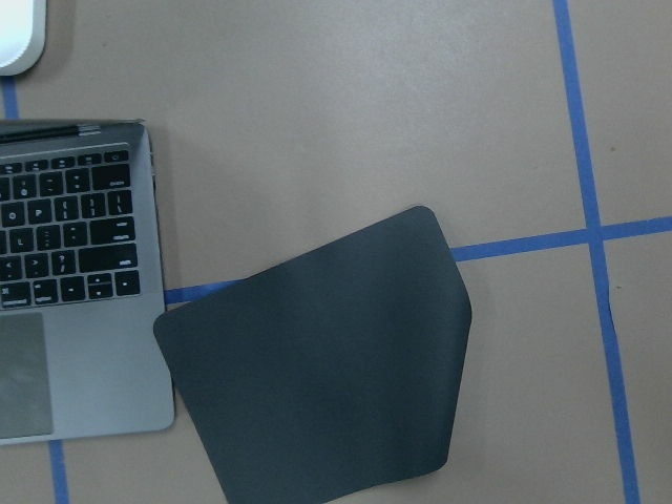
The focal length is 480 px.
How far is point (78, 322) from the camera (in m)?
0.333
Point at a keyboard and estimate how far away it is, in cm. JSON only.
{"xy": [68, 251], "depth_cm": 33.3}
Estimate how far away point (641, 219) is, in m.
0.331
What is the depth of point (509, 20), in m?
0.336
